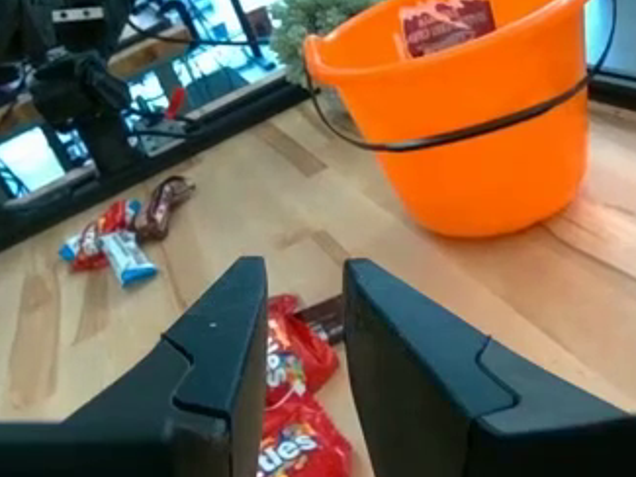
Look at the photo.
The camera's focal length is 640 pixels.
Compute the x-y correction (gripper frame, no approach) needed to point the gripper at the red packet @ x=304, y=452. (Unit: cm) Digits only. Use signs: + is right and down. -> [1.0, 16.3]
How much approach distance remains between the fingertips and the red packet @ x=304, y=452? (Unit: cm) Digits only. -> 13.6
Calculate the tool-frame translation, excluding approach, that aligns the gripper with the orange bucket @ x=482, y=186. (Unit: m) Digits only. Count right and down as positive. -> [0.113, 0.069]
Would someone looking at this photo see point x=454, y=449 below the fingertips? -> yes
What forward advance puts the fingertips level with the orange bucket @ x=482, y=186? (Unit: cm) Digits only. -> 23.7
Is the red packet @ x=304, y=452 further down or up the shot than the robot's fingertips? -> down
